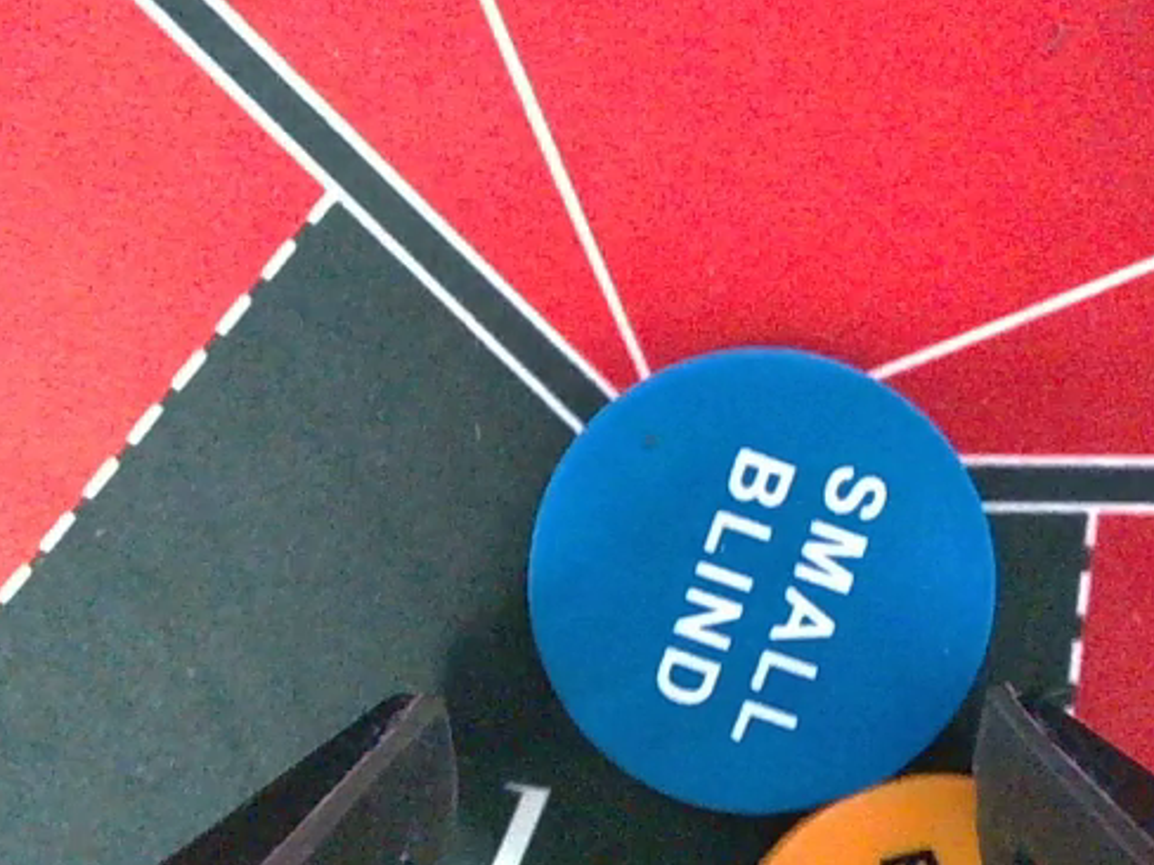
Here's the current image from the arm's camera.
If the robot grabbed at the view's centre and missed the blue button @ (x=762, y=570), on which side of the blue button @ (x=762, y=570) did that attempt land, right or left?
Options: left | right
Answer:
left
Which half of the photo could be discarded by mistake without losing the blue button @ (x=762, y=570), right or left?
Options: right | left
Answer:
left
